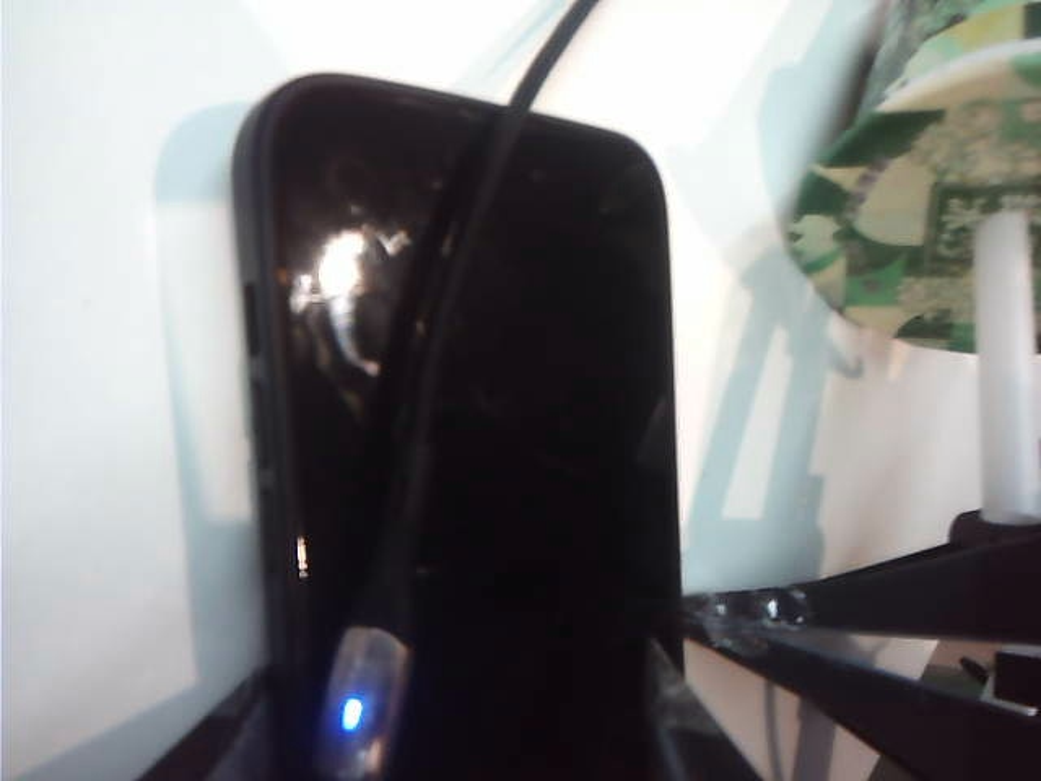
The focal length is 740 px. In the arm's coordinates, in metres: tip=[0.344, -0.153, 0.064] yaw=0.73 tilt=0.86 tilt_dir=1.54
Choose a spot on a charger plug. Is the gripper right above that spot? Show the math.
Charger plug: at (361, 716)
Spot straight below the gripper: (419, 667)
Gap right in the picture ≈ -0.009 m
Gap up in the picture ≈ -0.004 m
Picture right, in the arm's axes = (cos(yaw), sin(yaw)) = (cos(0.73), sin(0.73)) = (0.745, 0.667)
Picture up, in the arm's axes = (-sin(yaw), cos(yaw)) = (-0.667, 0.745)
Move = gap right × picture right + gap up × picture up = -0.009 × (0.745, 0.667) + (-0.004) × (-0.667, 0.745) = (-0.004, -0.009) m
Target = tip + move = (0.344, -0.153) + (-0.004, -0.009) = (0.340, -0.162) m
Distance to move = √((-0.004)² + (-0.009)²) = 0.010 m
Lined up (within 0.02 m)? 0.010 < 0.02, so yes
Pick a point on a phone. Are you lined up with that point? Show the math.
Phone: at (537, 409)
Spot straight below the gripper: (419, 667)
Gap right in the picture ≈ 0.020 m
Gap up in the picture ≈ 0.037 m
Picture right, in the arm's axes = (cos(yaw), sin(yaw)) = (cos(0.73), sin(0.73)) = (0.745, 0.667)
Picture up, in the arm's axes = (-sin(yaw), cos(yaw)) = (-0.667, 0.745)
Move = gap right × picture right + gap up × picture up = 0.020 × (0.745, 0.667) + 0.037 × (-0.667, 0.745) = (-0.010, 0.041) m
Target = tip + move = (0.344, -0.153) + (-0.010, 0.041) = (0.334, -0.112) m
Distance to move = √((-0.010)² + 0.041²) = 0.042 m
Lined up (within 0.02 m)? 0.042 ≥ 0.02, so no
